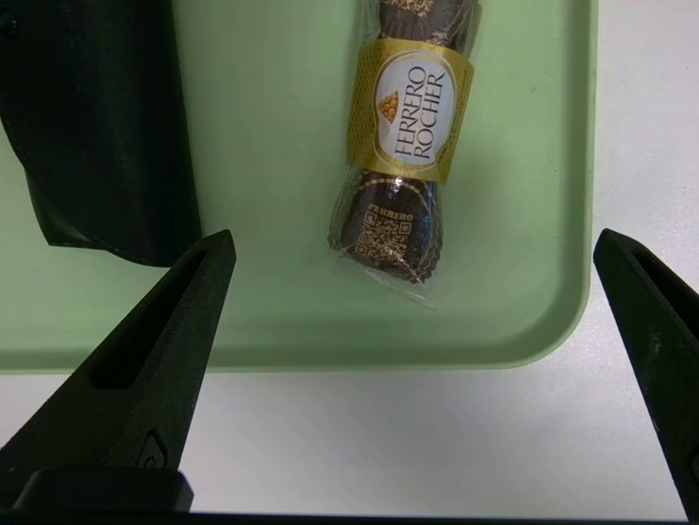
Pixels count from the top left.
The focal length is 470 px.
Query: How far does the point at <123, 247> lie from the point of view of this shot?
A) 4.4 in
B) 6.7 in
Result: B)
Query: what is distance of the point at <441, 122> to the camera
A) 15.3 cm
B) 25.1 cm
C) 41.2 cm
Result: A)
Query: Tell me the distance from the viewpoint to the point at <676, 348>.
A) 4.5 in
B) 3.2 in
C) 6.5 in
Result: B)
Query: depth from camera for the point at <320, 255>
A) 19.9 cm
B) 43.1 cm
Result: A)
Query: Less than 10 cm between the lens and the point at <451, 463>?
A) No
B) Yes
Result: A)
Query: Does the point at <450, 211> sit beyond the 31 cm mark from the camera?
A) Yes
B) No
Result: B)
